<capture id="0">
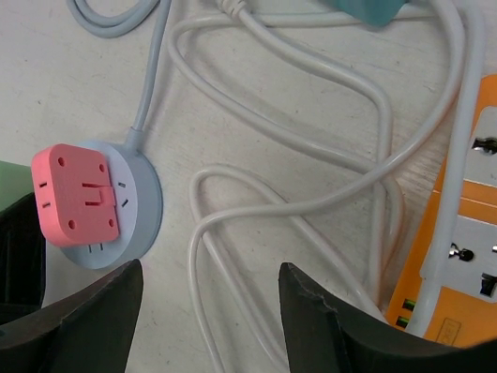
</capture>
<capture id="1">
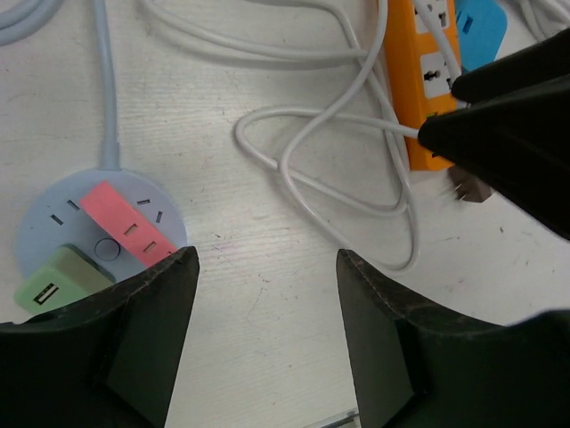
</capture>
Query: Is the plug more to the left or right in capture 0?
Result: left
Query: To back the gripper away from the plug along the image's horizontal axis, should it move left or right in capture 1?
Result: right
